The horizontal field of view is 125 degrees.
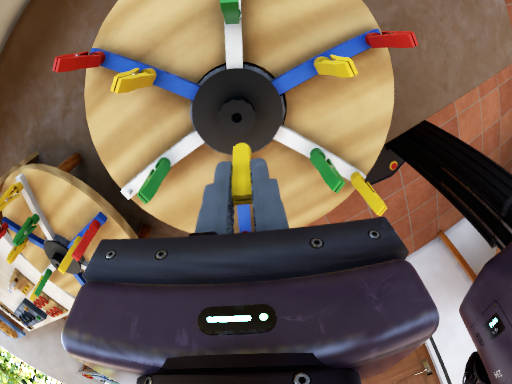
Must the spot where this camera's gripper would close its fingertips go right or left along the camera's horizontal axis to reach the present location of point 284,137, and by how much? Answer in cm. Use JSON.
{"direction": "right", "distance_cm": 4.0}

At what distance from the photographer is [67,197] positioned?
282 mm

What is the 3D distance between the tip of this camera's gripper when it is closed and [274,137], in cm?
9.9

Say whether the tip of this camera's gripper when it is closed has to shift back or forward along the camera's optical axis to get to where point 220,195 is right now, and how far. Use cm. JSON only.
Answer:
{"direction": "back", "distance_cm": 4.2}

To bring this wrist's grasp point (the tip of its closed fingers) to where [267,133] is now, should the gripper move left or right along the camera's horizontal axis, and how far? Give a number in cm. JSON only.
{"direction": "right", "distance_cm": 2.2}

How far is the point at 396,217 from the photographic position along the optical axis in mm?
1537

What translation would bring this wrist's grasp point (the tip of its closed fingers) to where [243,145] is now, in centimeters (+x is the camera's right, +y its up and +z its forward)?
(0.0, 2.2, 1.5)

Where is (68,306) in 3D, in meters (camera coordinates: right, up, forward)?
(-0.763, -0.466, 0.662)

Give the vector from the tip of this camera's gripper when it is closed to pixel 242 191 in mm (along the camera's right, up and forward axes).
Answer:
(2, -13, -28)

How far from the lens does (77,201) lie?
0.941ft

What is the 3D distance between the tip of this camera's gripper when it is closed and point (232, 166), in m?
0.011

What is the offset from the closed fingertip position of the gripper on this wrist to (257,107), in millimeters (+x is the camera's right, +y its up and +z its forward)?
(11, 70, 61)

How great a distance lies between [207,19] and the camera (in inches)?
7.27

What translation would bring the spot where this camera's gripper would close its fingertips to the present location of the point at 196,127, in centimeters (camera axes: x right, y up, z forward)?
(-5.2, 5.3, 6.8)

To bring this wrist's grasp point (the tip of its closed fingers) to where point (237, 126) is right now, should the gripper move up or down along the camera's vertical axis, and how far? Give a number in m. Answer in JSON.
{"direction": "up", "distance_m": 0.048}

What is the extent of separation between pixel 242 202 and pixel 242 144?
2.72 inches

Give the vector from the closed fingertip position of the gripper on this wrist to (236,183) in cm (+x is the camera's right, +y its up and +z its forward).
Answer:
(-0.2, -0.9, -2.3)

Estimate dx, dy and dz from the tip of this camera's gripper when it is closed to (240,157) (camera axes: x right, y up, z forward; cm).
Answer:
(-0.1, 1.1, 0.2)
